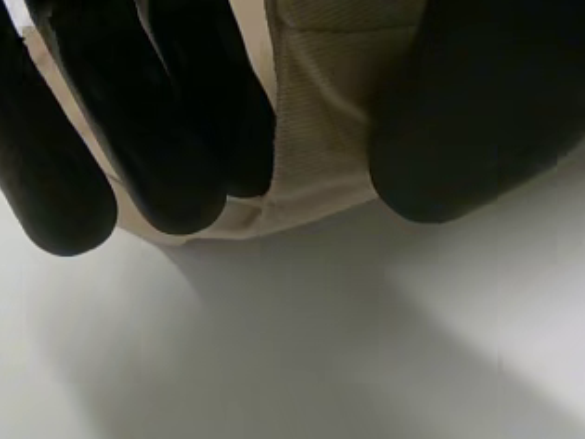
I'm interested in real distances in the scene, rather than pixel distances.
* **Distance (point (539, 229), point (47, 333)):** 14.7 cm
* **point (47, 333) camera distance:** 21.9 cm
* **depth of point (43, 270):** 23.5 cm
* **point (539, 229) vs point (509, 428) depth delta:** 2.8 cm
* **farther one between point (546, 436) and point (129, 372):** Point (129, 372)
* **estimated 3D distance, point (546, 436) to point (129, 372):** 11.1 cm
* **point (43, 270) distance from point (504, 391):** 14.7 cm
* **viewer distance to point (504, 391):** 17.9 cm
